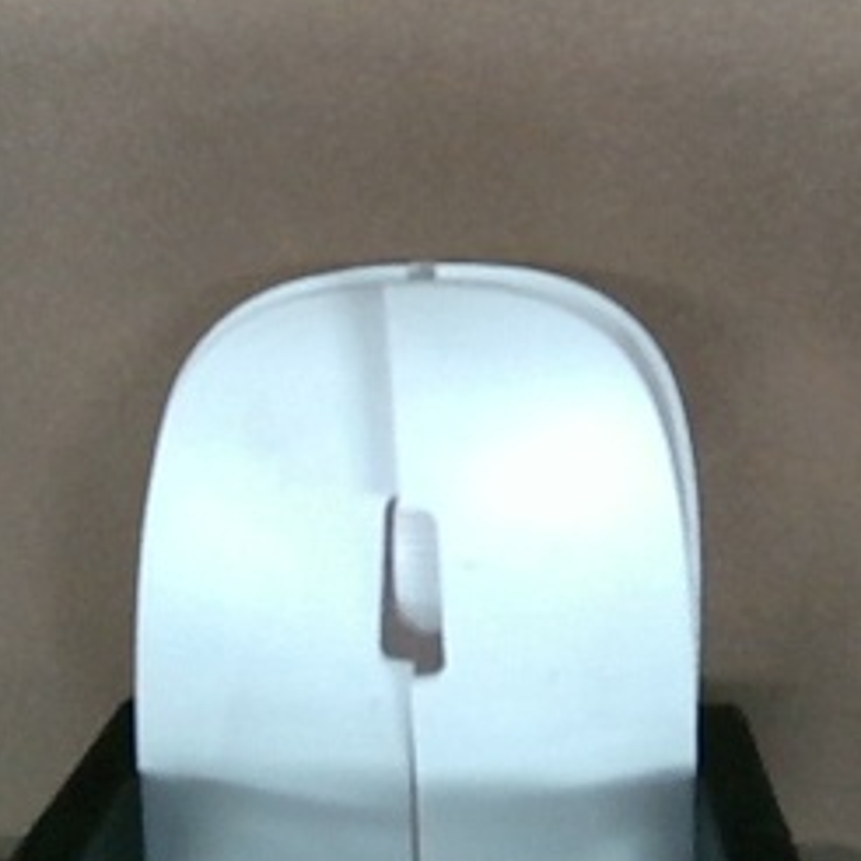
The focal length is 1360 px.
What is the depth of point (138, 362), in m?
0.148
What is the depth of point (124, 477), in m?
0.150
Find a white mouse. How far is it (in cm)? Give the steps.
Pixel: (421, 551)
Endpoints: (138, 698), (694, 698)
Size in the image = 694 - 138 = 556 px
Physical size ≈ 5.5 cm
Distance = focal length * physical size / size in the image = 1360 * 5.5 / 556 = 13.5 cm
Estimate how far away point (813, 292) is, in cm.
14.7
